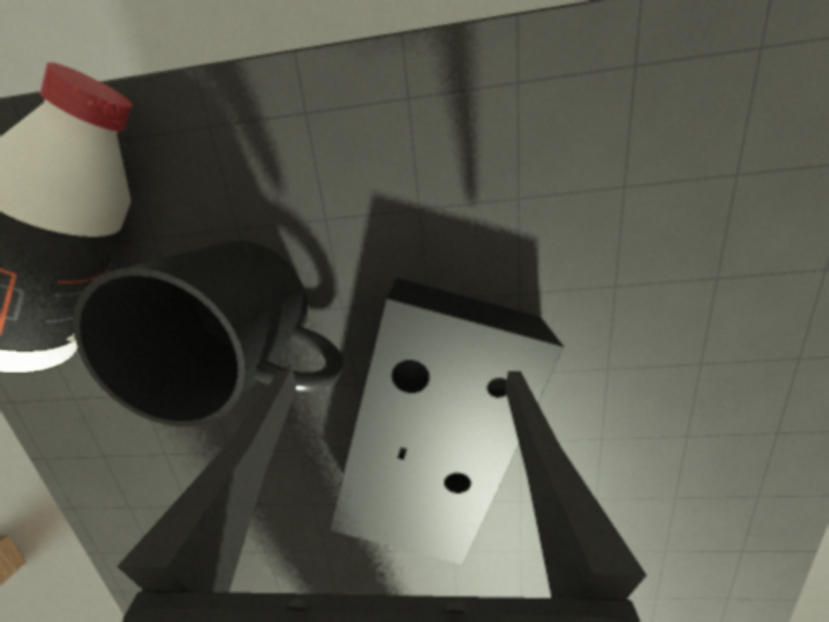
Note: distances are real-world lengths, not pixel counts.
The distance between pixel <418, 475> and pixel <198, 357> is 6 inches.
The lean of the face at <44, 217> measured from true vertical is 54 degrees.
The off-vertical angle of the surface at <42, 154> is 62 degrees.
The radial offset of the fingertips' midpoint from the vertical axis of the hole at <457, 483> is 4 inches.
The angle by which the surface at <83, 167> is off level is 60 degrees.
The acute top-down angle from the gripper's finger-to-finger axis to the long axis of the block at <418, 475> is 75 degrees.
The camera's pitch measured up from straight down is 20 degrees.
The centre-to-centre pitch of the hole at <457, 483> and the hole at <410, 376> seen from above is 3 inches.
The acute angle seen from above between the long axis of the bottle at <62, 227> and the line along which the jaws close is 54 degrees.
